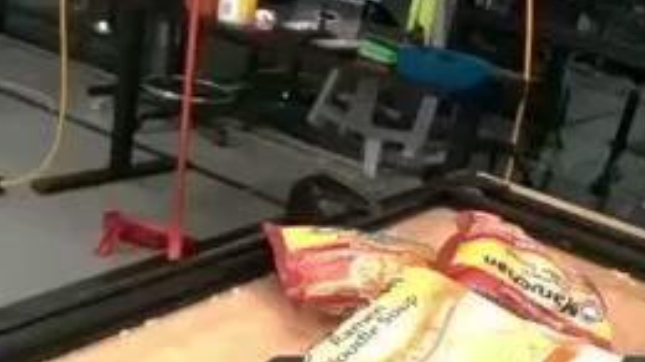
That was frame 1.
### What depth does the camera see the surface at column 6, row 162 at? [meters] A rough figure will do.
Approximately 3.0m.

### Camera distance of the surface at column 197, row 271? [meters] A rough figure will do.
Close to 0.5m.

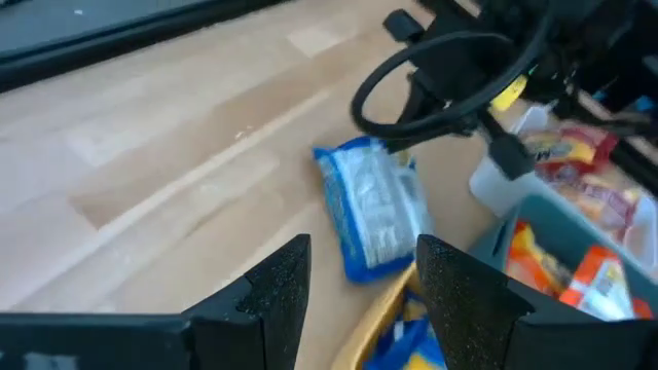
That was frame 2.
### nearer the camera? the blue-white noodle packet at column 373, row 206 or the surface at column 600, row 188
The blue-white noodle packet at column 373, row 206 is closer to the camera.

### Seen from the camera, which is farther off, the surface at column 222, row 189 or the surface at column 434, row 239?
The surface at column 222, row 189, I'd say.

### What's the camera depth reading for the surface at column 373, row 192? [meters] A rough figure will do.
About 0.3m from the camera.

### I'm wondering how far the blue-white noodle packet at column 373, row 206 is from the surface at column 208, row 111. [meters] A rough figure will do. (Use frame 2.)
Close to 0.2m.

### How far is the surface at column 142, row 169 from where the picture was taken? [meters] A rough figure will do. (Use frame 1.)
3.1m.

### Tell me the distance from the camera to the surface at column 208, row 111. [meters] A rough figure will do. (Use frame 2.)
About 0.3m.

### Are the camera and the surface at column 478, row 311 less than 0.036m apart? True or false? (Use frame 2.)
false

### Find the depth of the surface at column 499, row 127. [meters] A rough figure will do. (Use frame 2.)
The surface at column 499, row 127 sits about 0.3m away.

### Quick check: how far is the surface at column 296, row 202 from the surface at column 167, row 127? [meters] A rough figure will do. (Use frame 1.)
About 2.9m apart.

